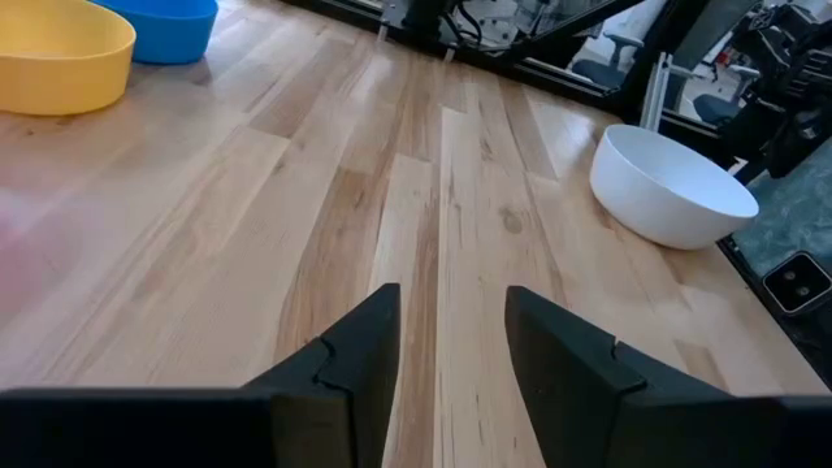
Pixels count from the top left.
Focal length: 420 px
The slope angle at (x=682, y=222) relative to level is 77°.
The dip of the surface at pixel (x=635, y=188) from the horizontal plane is 78°.
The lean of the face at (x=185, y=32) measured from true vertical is 15°.
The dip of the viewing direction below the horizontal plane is 38°.
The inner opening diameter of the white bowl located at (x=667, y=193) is 0.15 m.
